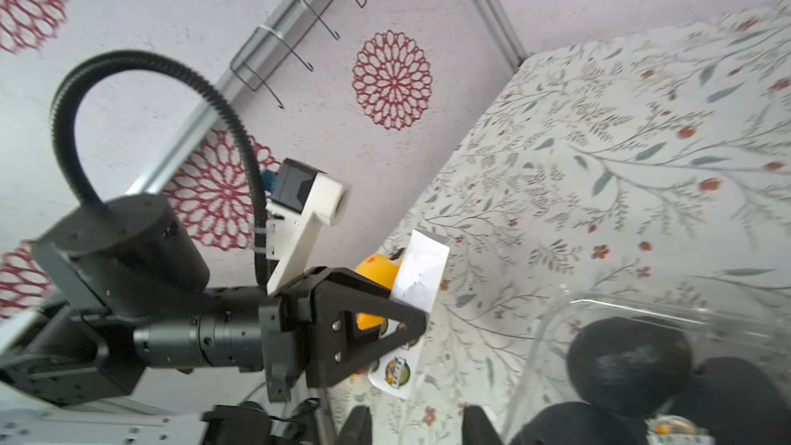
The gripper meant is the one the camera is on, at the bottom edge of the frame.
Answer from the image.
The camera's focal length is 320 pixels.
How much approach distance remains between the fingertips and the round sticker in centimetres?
3.8 centimeters.
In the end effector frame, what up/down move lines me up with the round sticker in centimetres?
Down 6.3 centimeters.
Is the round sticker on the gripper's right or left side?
Right.
